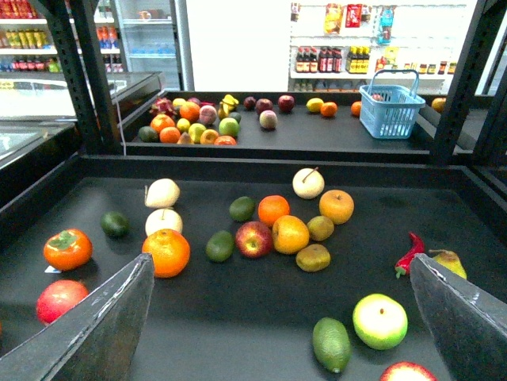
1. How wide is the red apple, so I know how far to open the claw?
79 millimeters
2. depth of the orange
768 millimeters
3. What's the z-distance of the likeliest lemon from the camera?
686 millimeters
